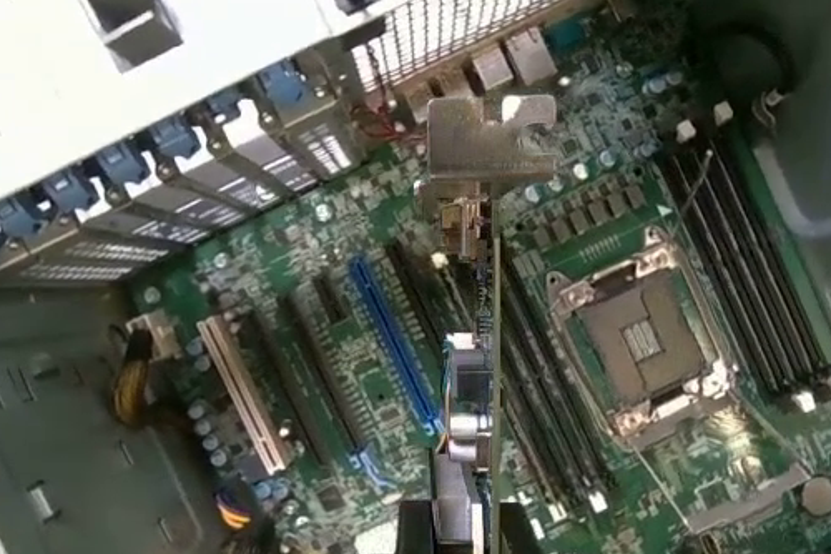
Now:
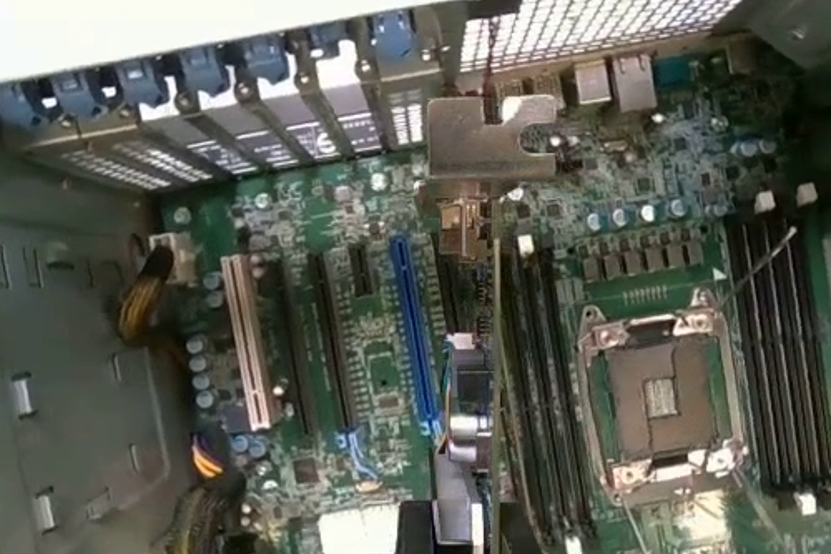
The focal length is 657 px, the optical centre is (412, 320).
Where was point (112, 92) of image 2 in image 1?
[46, 205]
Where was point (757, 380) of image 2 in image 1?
[727, 298]
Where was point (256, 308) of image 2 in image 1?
[243, 361]
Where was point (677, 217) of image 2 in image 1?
[609, 167]
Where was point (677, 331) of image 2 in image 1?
[639, 274]
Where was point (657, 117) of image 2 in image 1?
[563, 80]
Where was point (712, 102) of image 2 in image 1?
[612, 51]
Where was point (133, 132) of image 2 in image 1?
[77, 235]
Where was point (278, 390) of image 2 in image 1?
[284, 431]
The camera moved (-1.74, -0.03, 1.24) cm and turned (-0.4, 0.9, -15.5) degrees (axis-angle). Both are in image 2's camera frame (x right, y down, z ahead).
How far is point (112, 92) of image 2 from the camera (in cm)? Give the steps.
Match in image 1: (46, 205)
Lens distortion: small
Corrected for the turn = (46, 205) rotated by (0.4, -0.9, 15.5) degrees = (77, 103)
Shift in x = 77 - 112 = -35 px
Pixels from centre = 77 - 412 = -335 px
Depth = (focal length * move right - pixels from centre * move ahead) / shift = (657 * (-1.74) - (-335) * 1.24) / (-35) = (-1143.18 - (-415.4)) / (-35) = -727.78 / (-35) = 20.8 cm
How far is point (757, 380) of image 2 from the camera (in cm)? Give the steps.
Match in image 1: (727, 298)
Lens distortion: small
Corrected for the turn = (727, 298) rotated by (0.4, -0.9, 15.5) degrees = (710, 377)
Shift in x = 710 - 757 = -47 px
Pixels from centre = 710 - 412 = 298 px
Depth = (focal length * move right - pixels from centre * move ahead) / shift = (657 * (-1.74) - 298 * 1.24) / (-47) = (-1143.18 - 369.52) / (-47) = -1512.7 / (-47) = 32.2 cm
